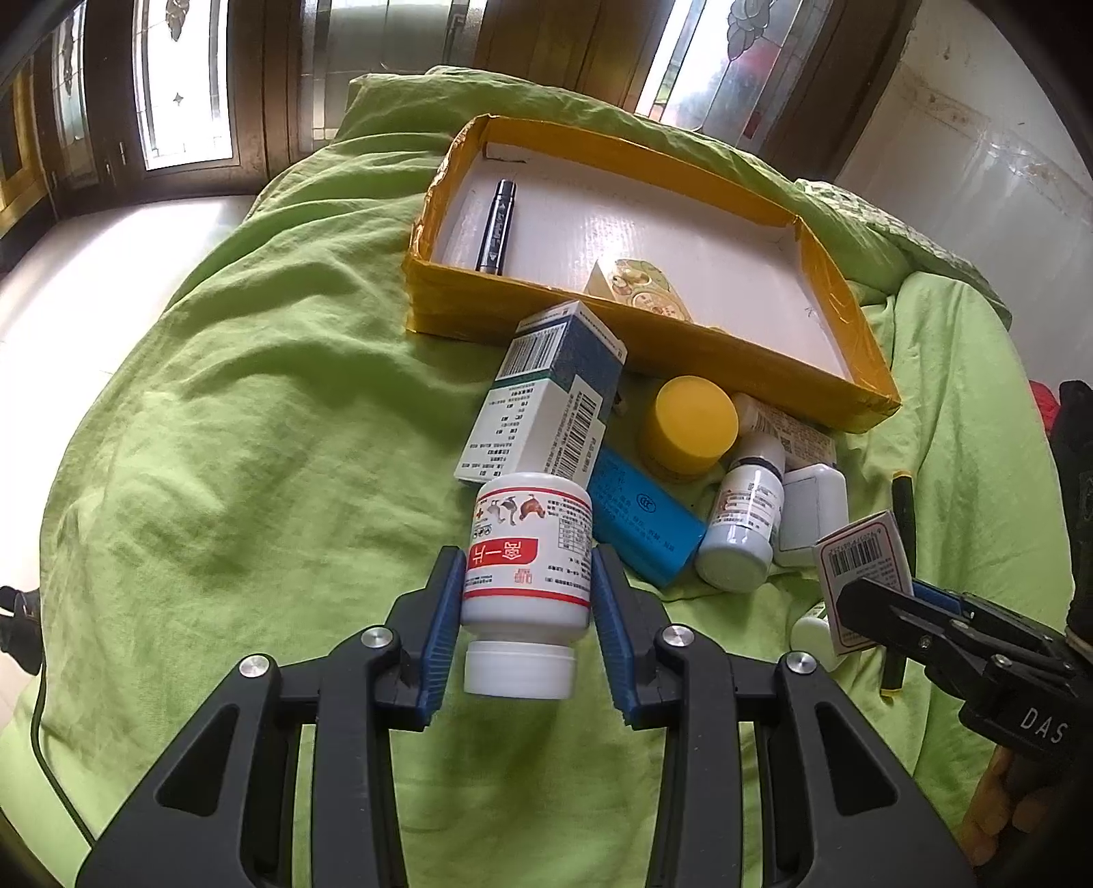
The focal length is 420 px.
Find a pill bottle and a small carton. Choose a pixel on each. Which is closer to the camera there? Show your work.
Pill bottle: at (529, 556), depth: about 10.2 cm
Small carton: at (544, 414), depth: about 13.9 cm
Comparison: 10.2 < 13.9
Closer: pill bottle
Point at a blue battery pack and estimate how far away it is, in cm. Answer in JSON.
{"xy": [654, 535], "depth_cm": 15.9}
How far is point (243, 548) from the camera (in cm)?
11.5
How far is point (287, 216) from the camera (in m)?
0.193
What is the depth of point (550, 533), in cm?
10.7
